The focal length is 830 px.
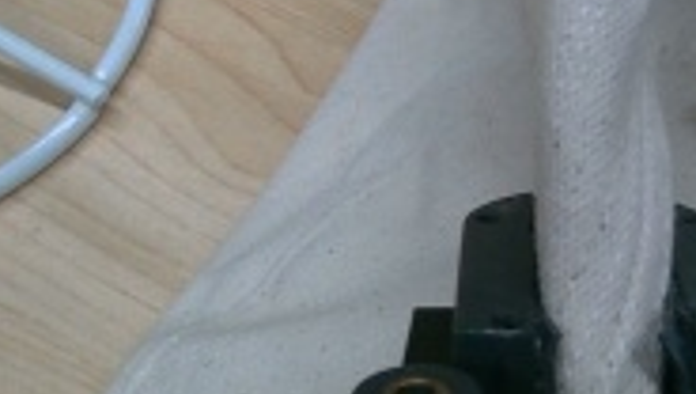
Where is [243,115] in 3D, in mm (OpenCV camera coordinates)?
(-23, -19, 196)

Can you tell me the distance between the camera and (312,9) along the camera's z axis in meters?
0.208

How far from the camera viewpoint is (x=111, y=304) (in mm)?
179

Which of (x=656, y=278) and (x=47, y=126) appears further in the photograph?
(x=47, y=126)

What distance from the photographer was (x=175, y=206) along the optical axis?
18.7 cm

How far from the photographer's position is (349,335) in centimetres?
16.4

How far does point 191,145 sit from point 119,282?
0.111ft

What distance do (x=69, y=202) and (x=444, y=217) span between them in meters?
0.080

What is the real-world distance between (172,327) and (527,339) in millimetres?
111

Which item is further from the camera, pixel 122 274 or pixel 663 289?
pixel 122 274

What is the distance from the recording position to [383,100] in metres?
0.189

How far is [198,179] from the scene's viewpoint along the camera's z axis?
0.622 ft

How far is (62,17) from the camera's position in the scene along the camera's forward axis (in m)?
0.214

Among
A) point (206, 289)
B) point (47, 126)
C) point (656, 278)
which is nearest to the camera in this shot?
point (656, 278)

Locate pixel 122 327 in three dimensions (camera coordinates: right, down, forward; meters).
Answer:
(-0.044, 0.026, 0.176)

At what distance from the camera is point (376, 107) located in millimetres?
189

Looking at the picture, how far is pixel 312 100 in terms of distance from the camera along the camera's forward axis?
196 millimetres

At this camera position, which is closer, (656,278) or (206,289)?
(656,278)

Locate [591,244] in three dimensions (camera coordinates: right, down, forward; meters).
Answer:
(0.025, 0.005, 0.080)

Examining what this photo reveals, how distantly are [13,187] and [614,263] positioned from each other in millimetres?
148

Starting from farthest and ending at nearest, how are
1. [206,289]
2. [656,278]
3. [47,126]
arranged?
[47,126], [206,289], [656,278]

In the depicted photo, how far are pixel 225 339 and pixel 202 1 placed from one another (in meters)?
0.088

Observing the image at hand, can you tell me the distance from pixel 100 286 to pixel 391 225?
0.198 ft
